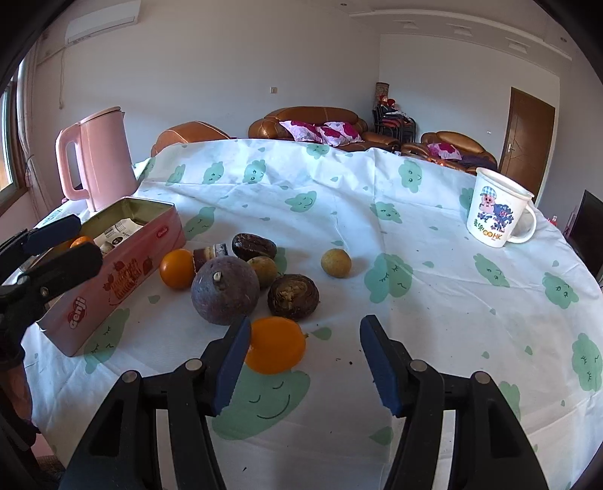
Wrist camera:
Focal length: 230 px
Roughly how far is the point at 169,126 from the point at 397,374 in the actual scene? 104.3 inches
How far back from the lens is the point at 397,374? 2.7 inches
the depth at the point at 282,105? 100.7 inches
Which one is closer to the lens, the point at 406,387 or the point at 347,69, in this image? The point at 406,387
